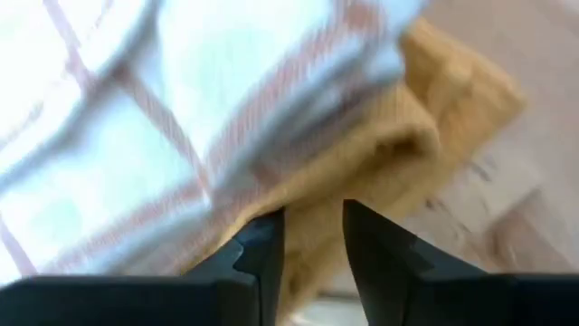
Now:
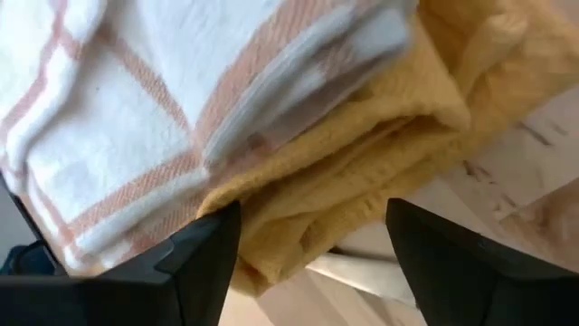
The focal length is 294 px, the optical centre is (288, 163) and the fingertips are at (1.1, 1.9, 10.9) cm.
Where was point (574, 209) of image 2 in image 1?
[515, 233]
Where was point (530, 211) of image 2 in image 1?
[482, 238]
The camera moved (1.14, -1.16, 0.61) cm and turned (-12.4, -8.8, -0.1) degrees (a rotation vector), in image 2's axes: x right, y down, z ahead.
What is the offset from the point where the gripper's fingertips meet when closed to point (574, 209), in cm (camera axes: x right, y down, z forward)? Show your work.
Match in image 1: (515, 233)
Lens distortion: small
Corrected for the turn = (515, 233) rotated by (12.4, 8.8, 0.1) degrees = (588, 174)
Parallax in y = 174 − 209 = -35 px
Pixels from centre = 174 − 163 = 11 px
Depth = (focal length × move down − pixels from centre × move ahead) ÷ parallax = (294 × (-1.16) − 11 × 0.61) ÷ (-35) = (-341.04 − 6.71) ÷ (-35) = -347.75 ÷ (-35) = 9.9 cm
Right of the camera = (x − centre x) × depth ÷ focal length = (574 − 288) × 9.9 ÷ 294 = 9.6 cm
Down from the camera = (y − centre y) × depth ÷ focal length = (209 − 163) × 9.9 ÷ 294 = 1.5 cm
Offset = (right, down, depth) − fingertips = (9.6, 1.5, 9.9) − (1.1, 1.9, 10.9) = (8.5, -0.4, -1.0) cm
Would the fingertips close on that exact spot? no
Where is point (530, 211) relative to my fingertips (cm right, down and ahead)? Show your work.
Match in image 1: (482, 238)
Lens distortion: small
Corrected for the turn = (482, 238) rotated by (12.4, 8.8, 0.1) degrees = (546, 178)
Parallax in y = 178 − 211 = -33 px
Pixels from centre = 178 − 163 = 15 px
Depth = (focal length × move down − pixels from centre × move ahead) ÷ parallax = (294 × (-1.16) − 15 × 0.61) ÷ (-33) = (-341.04 − 9.15) ÷ (-33) = -350.19 ÷ (-33) = 10.6 cm
Right of the camera = (x − centre x) × depth ÷ focal length = (530 − 288) × 10.6 ÷ 294 = 8.7 cm
Down from the camera = (y − centre y) × depth ÷ focal length = (211 − 163) × 10.6 ÷ 294 = 1.7 cm
Offset = (right, down, depth) − fingertips = (8.7, 1.7, 10.6) − (1.1, 1.9, 10.9) = (7.6, -0.2, -0.3) cm
Would the fingertips close on that exact spot? no
